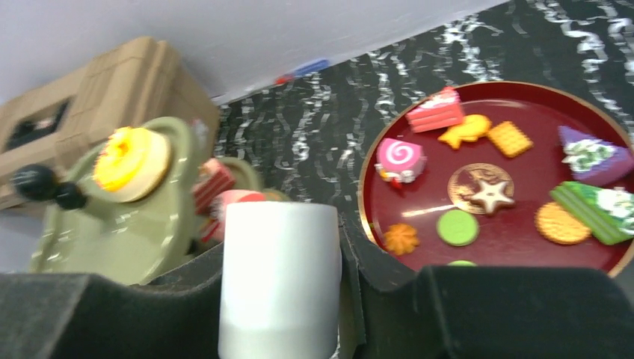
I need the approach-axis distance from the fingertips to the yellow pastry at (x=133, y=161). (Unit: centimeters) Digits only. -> 10.4
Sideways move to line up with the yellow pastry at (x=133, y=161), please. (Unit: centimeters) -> left 14.3
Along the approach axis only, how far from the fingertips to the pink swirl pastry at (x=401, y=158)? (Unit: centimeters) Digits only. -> 21.8
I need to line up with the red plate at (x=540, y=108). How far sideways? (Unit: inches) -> right 11.9
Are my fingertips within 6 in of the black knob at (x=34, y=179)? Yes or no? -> no
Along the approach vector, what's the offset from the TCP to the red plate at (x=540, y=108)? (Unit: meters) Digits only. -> 0.259
